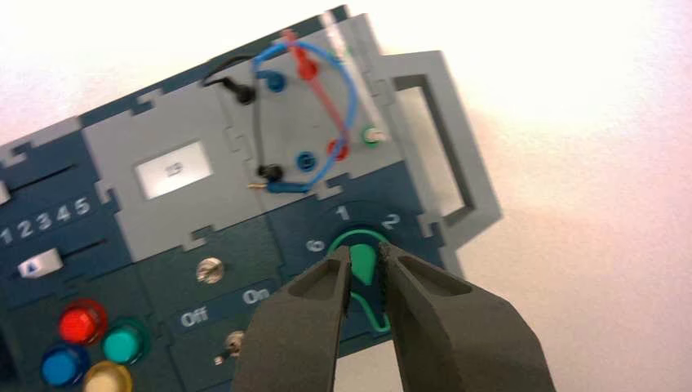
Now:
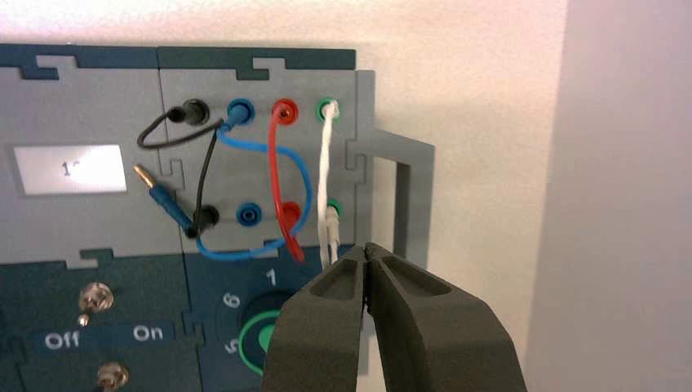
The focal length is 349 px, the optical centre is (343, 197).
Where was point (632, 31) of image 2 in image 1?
out of view
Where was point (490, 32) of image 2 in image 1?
out of view
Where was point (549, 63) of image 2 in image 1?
out of view
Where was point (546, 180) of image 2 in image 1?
out of view
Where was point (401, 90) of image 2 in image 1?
[649, 175]
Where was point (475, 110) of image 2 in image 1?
out of view
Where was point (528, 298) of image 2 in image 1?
out of view
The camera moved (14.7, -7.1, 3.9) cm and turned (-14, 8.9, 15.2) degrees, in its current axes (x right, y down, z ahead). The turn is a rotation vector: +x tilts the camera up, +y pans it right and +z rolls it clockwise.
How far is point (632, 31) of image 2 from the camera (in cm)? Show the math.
Same point in image 1: out of view, so can't triangulate
Estimated depth ≈ 22.6 cm
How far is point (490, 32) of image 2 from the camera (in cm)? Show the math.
Same point in image 1: out of view, so can't triangulate
Estimated depth ≈ 27.0 cm
